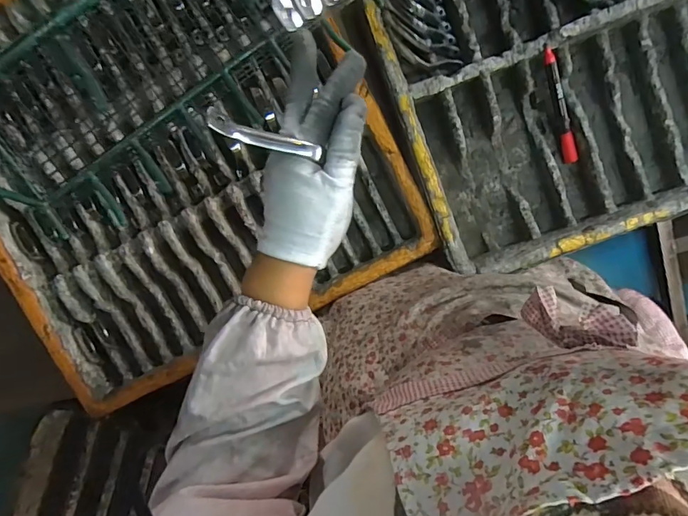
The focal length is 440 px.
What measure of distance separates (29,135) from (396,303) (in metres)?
0.380

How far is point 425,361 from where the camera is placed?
1.166ft

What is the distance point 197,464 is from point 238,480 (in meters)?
0.031

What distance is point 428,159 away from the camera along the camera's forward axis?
0.562 meters

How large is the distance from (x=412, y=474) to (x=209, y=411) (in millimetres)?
164

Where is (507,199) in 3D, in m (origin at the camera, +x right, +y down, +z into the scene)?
(0.235, -0.083, 0.637)

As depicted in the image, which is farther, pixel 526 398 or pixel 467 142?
pixel 467 142

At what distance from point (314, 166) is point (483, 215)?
1.305 feet

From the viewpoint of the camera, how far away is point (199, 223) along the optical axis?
59.5 centimetres

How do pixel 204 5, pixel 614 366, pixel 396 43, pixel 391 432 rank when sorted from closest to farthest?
1. pixel 614 366
2. pixel 391 432
3. pixel 204 5
4. pixel 396 43

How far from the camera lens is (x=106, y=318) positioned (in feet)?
2.046

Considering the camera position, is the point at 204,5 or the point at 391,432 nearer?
the point at 391,432

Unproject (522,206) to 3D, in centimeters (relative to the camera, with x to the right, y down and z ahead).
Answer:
(24.7, -7.1, 61.4)

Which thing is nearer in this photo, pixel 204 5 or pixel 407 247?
pixel 204 5

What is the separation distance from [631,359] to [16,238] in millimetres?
702

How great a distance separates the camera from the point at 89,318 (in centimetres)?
61.4

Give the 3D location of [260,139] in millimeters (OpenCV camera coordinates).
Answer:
(-55, -79, 294)

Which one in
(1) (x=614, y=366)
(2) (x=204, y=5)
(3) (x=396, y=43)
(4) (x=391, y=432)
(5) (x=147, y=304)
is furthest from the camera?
(5) (x=147, y=304)

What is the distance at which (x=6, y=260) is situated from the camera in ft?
1.903

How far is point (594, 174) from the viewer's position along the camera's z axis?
607mm

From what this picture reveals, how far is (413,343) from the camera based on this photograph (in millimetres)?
418

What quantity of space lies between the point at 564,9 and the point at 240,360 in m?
0.625

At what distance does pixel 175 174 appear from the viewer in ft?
1.977
